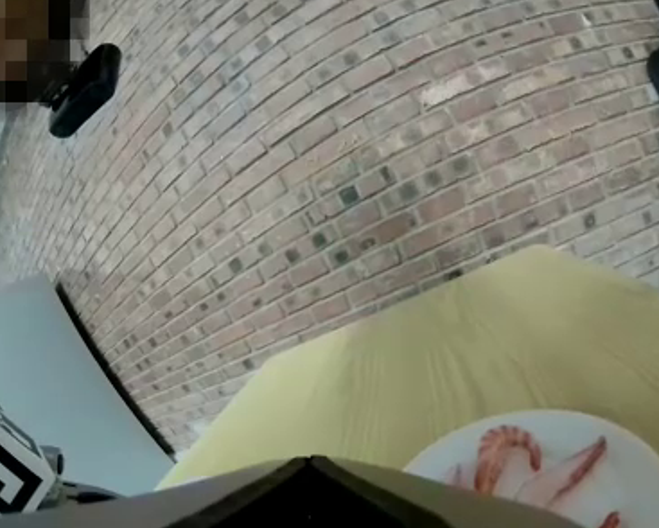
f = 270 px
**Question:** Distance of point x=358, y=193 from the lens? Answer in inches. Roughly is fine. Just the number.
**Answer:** 26

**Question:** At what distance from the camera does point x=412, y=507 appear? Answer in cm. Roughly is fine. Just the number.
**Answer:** 6

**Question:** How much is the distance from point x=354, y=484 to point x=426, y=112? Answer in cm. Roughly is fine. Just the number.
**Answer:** 72

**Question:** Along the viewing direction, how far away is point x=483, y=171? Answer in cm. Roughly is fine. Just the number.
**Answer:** 60

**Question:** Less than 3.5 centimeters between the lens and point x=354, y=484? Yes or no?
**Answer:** No.

